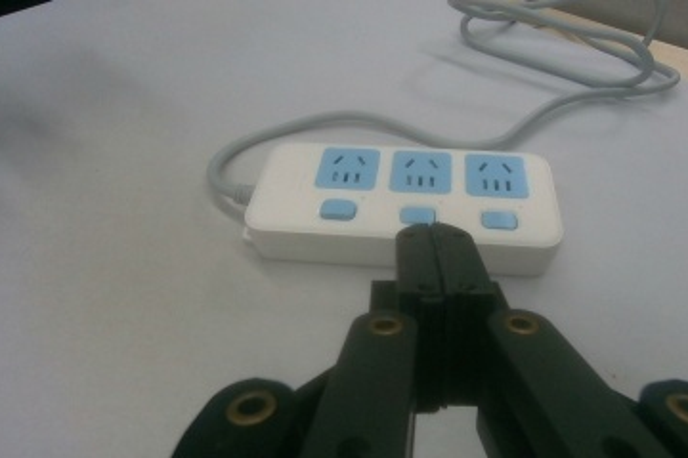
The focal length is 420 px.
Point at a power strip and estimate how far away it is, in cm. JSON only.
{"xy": [341, 195], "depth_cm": 22.7}
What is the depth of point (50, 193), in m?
0.275
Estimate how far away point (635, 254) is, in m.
0.237
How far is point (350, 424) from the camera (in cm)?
5.1
